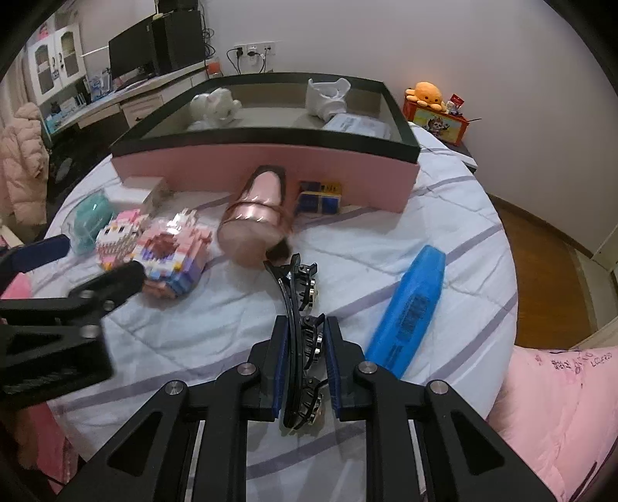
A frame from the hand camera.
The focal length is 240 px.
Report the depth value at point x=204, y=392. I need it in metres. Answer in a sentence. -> In camera coordinates, point x=204, y=392 has a depth of 0.066 metres.
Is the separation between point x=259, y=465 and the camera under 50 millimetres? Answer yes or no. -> no
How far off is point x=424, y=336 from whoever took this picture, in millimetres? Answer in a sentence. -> Looking through the camera, point x=424, y=336 is about 119 millimetres away.
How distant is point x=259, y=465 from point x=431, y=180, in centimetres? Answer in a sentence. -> The real-world distance between point x=431, y=180 and point x=259, y=465 is approximately 26.2 centimetres.
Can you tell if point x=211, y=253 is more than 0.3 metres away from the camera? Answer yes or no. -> no
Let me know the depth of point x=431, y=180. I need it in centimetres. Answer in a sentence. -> The depth of point x=431, y=180 is 20.4 centimetres.
